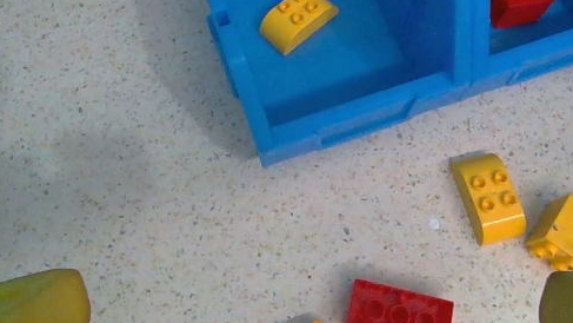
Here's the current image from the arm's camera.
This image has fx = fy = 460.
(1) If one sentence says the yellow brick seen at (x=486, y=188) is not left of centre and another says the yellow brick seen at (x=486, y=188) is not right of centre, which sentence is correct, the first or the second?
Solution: The first.
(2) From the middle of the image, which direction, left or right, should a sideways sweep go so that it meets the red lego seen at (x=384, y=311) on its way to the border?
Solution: Right.
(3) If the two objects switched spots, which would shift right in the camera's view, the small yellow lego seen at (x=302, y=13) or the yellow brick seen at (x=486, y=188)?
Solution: The small yellow lego.
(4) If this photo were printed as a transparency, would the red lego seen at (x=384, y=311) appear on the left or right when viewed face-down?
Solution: Left.
